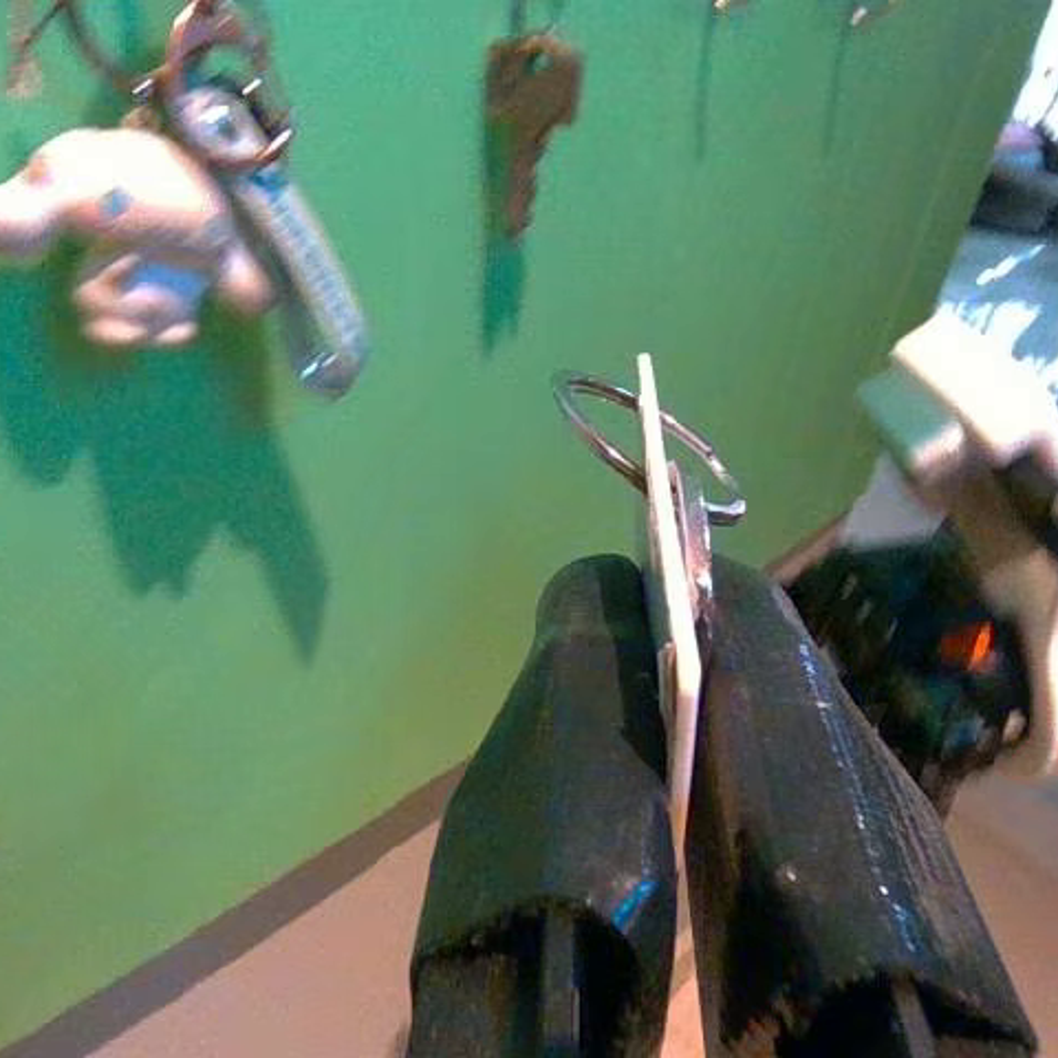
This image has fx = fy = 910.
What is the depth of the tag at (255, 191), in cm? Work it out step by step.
True size ≈ 6.6 cm
Edges: (203, 85), (350, 383)
Apparent size = √((350 - 203)² + (383 - 85)²) = 332 px
Distance from the camera = focal length × true size / apparent size = 910 × 6.6 / 332 = 18.1 cm
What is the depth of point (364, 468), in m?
0.27
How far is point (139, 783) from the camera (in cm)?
25.5
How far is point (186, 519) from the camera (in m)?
0.23
